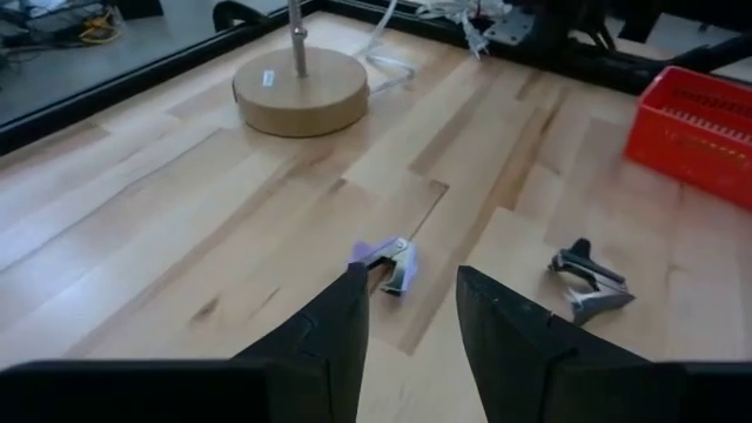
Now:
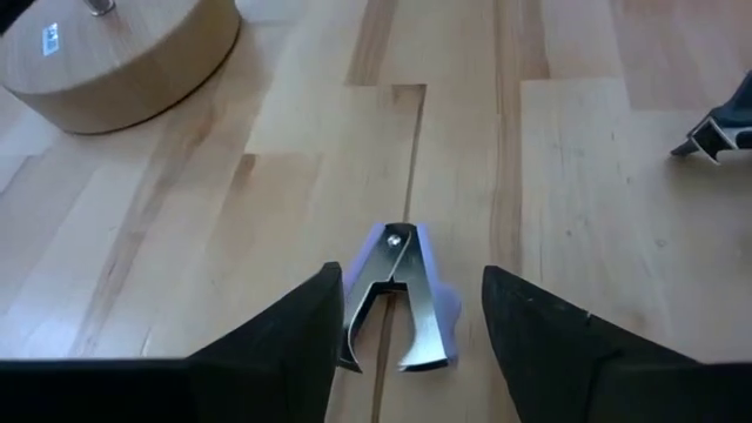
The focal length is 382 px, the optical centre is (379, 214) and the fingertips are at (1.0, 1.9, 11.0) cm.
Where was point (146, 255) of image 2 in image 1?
[270, 203]
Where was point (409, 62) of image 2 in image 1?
[447, 172]
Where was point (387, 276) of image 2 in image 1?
[389, 256]
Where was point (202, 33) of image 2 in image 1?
[346, 109]
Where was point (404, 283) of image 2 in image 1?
[396, 261]
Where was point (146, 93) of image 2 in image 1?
[302, 125]
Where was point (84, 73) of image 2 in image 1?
[280, 104]
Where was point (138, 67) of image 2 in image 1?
[306, 112]
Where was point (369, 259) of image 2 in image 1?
[385, 246]
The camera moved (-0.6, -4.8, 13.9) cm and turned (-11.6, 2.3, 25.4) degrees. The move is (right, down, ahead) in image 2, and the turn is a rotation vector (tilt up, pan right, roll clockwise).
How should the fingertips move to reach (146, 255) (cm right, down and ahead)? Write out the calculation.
Same point in image 1: (270, 203)
Lens distortion: small
With the camera's turn undone = (270, 203) rotated by (11.6, -2.3, -25.4) degrees = (241, 179)
Disparity in x = 241 - 146 = 95 px
Pixels from centre = 241 - 379 = -138 px
Depth = (focal length · move right - pixels from centre · move ahead) / disparity = (382 · (-0.6) - (-138) · 13.9) / 95 = (-229.2 - (-1918.2)) / 95 = 1689 / 95 = 17.8 cm
Right of the camera = (x - centre x) · depth / focal length = (146 - 379) · 17.8 / 382 = -10.9 cm
Down from the camera = (y - centre y) · depth / focal length = (255 - 214) · 17.8 / 382 = 1.9 cm
From the fingertips = (right, down, depth) - fingertips = (-10.9, 1.9, 17.8) - (1.0, 1.9, 11.0) = (-11.9, 0.0, 6.8) cm
Between the fingers? no
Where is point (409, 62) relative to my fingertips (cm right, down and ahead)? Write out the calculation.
Same point in image 1: (447, 172)
Lens distortion: small, but there's too little parallax to triangulate reliably
Depth by eye ≈ 20.2 cm
Right of the camera = (x - centre x) · depth / focal length = (409 - 379) · 20.2 / 382 = 1.6 cm
Down from the camera = (y - centre y) · depth / focal length = (62 - 214) · 20.2 / 382 = -8.0 cm
From the fingertips = (right, down, depth) - fingertips = (1.6, -8.0, 20.2) - (1.0, 1.9, 11.0) = (0.6, -9.9, 9.2) cm
Between the fingers? no
